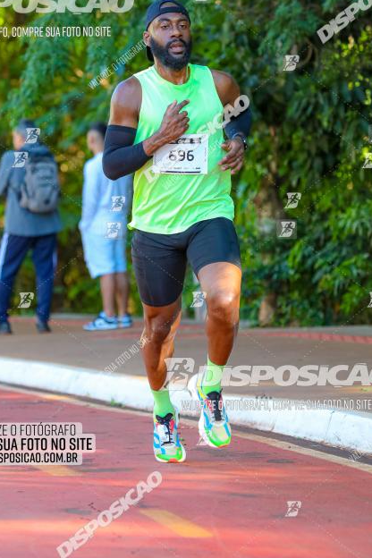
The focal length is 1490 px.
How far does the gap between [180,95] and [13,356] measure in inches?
229

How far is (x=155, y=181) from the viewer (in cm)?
762

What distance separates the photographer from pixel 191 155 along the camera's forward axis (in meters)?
7.55

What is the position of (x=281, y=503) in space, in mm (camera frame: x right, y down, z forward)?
(422, 994, 6637)

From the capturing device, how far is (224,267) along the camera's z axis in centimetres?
746

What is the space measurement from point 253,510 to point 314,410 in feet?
7.48

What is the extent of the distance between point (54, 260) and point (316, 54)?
11.2 feet

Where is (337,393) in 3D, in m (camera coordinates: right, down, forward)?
(0.97, 0.73, 9.59)

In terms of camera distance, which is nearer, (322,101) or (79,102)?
(322,101)

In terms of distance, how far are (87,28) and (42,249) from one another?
249cm

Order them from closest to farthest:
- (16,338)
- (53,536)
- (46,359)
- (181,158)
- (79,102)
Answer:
(53,536) → (181,158) → (46,359) → (16,338) → (79,102)

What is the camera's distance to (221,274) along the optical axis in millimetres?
7423

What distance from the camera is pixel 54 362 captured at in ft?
40.3

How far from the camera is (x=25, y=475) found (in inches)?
296

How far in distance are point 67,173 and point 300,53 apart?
9.44 meters

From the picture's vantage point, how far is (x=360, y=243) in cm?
1520

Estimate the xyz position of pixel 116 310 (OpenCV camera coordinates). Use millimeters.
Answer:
(-957, 438, 20573)

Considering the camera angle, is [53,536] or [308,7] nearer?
[53,536]

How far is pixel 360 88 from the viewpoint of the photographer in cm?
1460

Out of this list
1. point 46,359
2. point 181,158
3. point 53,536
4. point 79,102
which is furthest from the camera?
point 79,102

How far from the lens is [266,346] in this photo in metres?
12.8

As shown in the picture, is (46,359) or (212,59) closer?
(46,359)

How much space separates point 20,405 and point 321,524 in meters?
4.51
